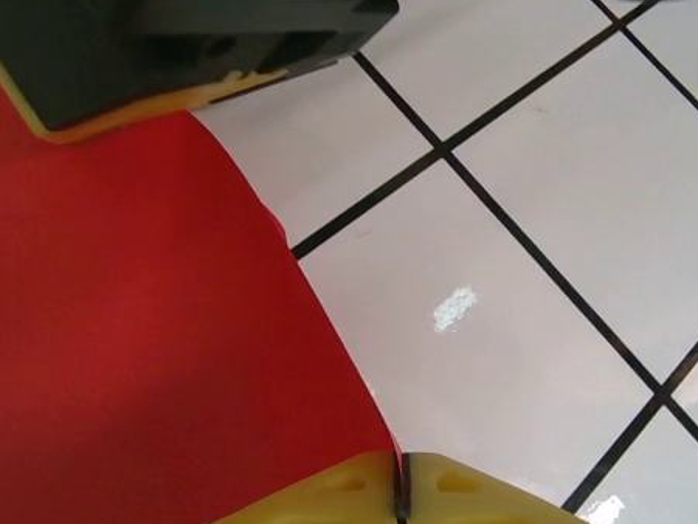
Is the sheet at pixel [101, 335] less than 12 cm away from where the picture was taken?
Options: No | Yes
No
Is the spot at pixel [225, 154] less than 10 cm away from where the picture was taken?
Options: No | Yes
No
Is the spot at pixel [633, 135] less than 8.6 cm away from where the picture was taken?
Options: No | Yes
No
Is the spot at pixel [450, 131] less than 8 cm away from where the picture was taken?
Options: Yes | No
No
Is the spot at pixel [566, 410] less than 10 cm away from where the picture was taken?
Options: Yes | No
No
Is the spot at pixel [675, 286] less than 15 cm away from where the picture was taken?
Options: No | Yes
No
